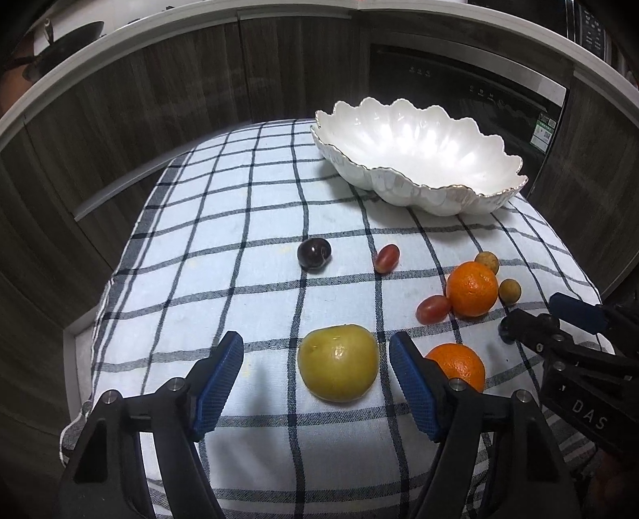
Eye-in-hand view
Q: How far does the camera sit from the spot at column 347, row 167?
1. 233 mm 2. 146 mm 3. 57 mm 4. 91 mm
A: 1
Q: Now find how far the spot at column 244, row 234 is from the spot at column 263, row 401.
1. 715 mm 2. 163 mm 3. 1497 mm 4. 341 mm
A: 2
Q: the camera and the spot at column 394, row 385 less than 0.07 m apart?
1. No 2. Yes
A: 1
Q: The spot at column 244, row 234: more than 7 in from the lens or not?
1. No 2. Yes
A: 2
